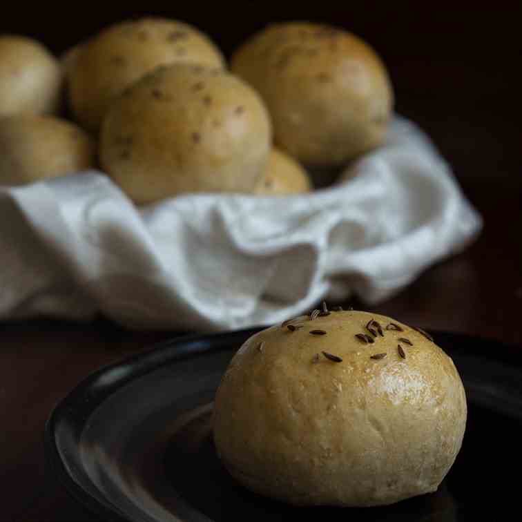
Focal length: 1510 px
To fit around the round bun at (340, 411), the fingers should spread 7.0 cm.
